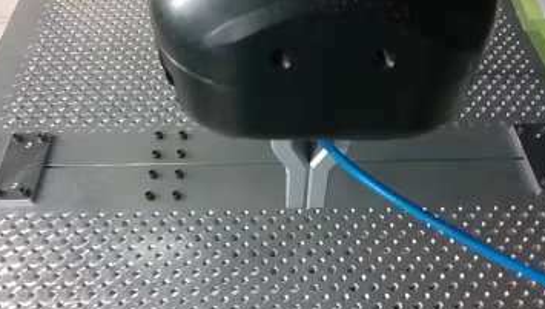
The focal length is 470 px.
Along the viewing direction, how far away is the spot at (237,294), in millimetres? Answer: about 460 mm
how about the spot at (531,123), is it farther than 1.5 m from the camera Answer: no
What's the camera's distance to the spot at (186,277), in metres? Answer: about 0.471 m
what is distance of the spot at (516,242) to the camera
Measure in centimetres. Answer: about 49.8 cm
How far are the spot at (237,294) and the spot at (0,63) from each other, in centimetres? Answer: about 48.7 cm
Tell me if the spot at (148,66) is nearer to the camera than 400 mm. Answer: no
